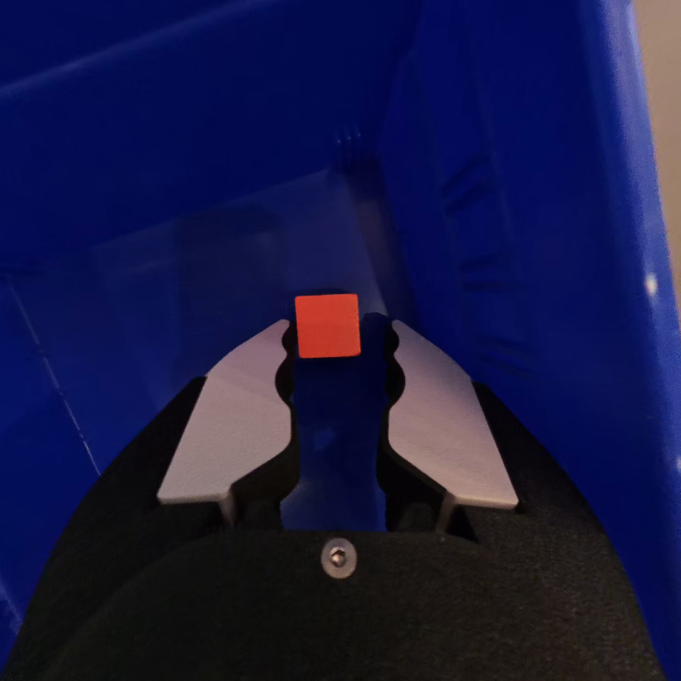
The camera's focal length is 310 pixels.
Could you check if the point at <282, 445> is closer to the camera than 100 millimeters? (yes/no)
=> yes
Please tell me the depth of the point at <367, 57> as seen from the camera. Give it in millimetres. Tell me briefly.
=> 84 millimeters.
Would you say the point at <224, 146> or the point at <69, 468> is farther from the camera? Tell me briefly.
=> Probably the point at <69, 468>.
Which of the point at <279, 30> or the point at <392, 71> is the shorter distance from the camera? Tell me briefly.
=> The nearer one is the point at <279, 30>.
